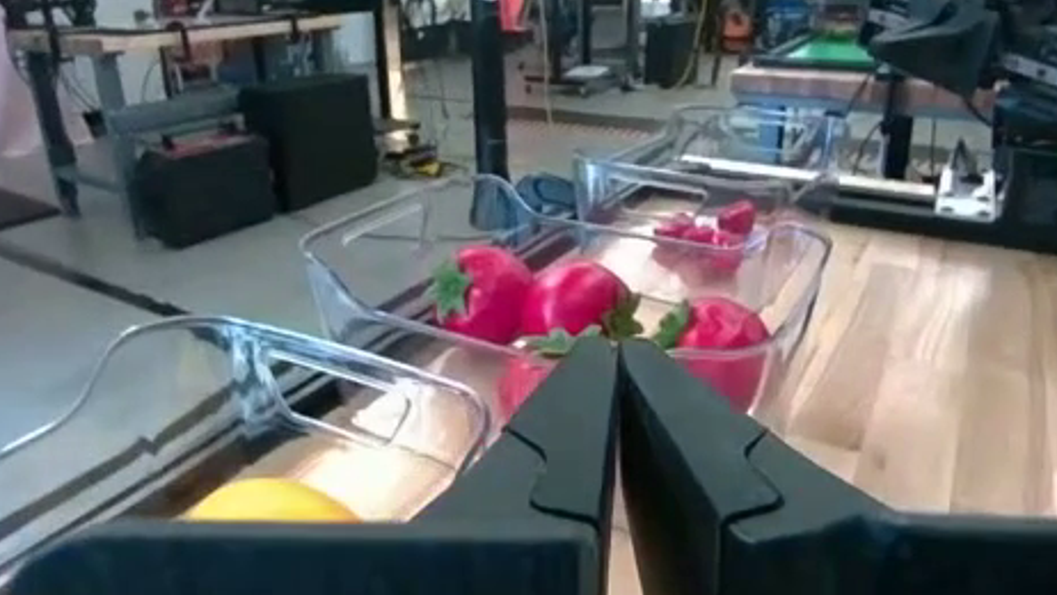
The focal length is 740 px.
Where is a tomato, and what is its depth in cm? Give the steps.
Pixel: (483, 282)
Opposite edges: (467, 336), (491, 247)
Size in the image = sqrt((491 - 467)**2 + (336 - 247)**2) = 92 px
True size ~ 5.8 cm
Distance from the camera = focal length * true size / size in the image = 740 * 5.8 / 92 = 46.7 cm
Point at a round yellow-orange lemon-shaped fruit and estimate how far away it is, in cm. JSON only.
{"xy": [259, 500], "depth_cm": 28.3}
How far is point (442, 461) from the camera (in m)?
0.385
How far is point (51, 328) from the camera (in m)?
2.474
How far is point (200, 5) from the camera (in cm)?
390.8
